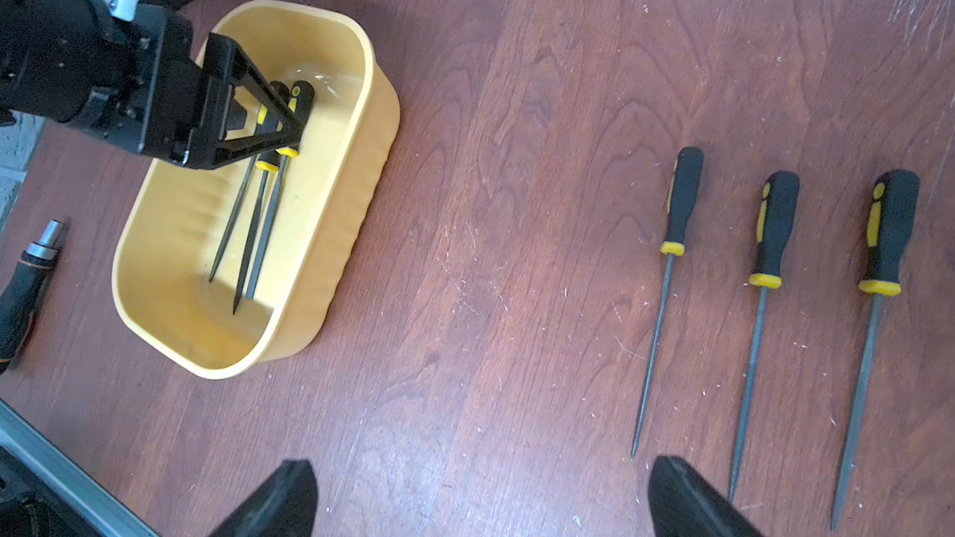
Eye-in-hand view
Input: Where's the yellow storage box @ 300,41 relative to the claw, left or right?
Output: left
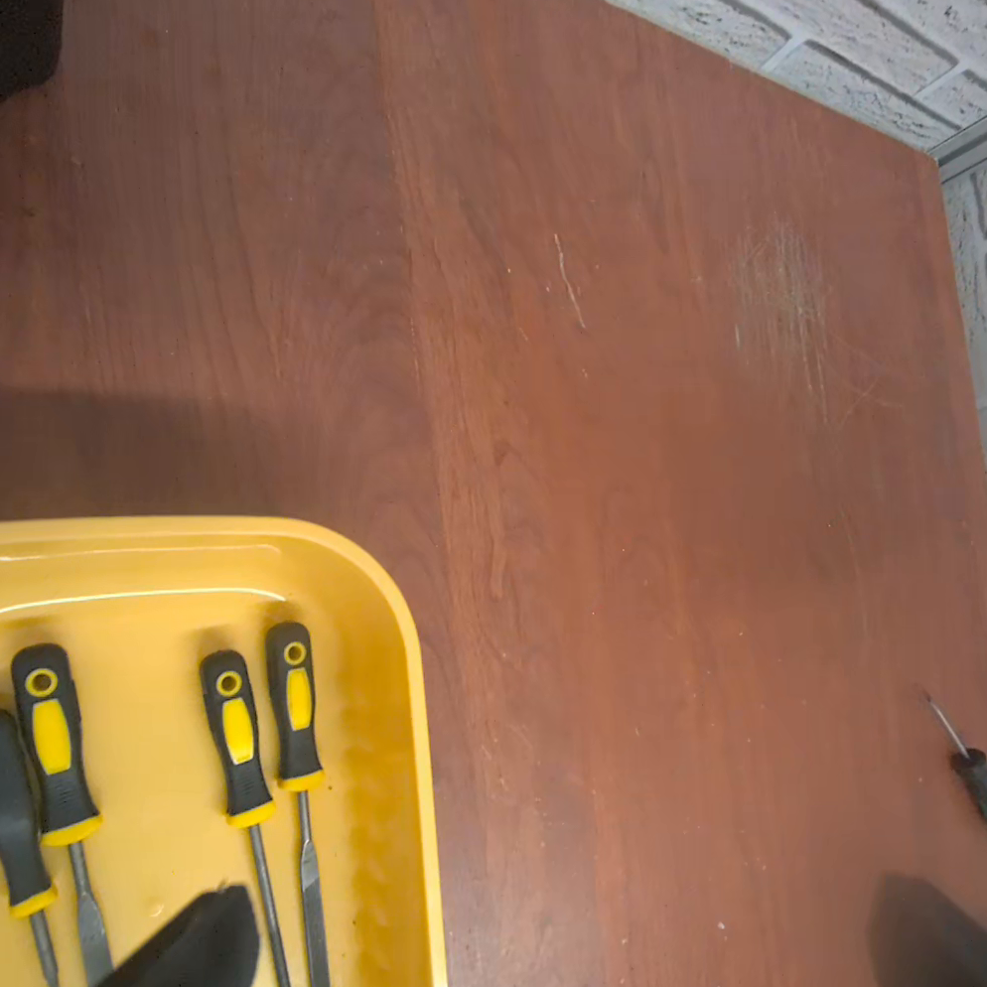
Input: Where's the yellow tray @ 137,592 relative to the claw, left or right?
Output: left
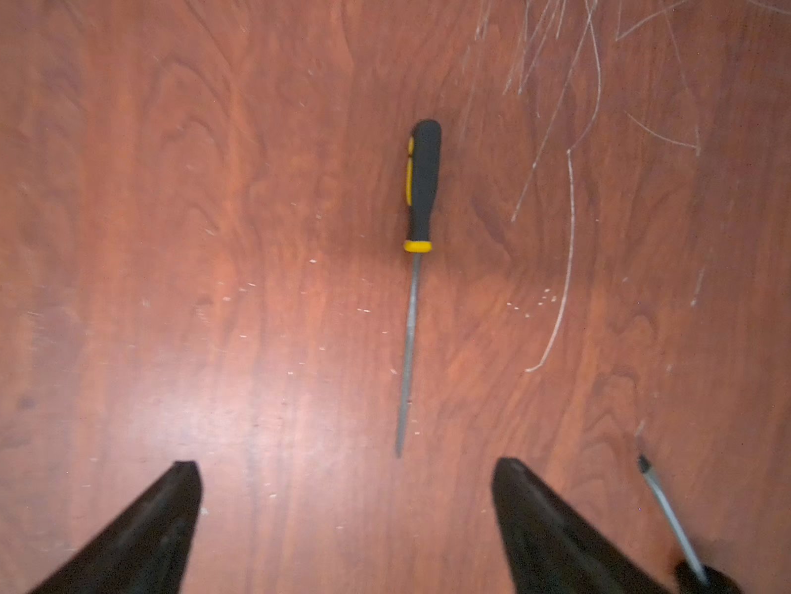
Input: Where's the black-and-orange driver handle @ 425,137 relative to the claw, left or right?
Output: right
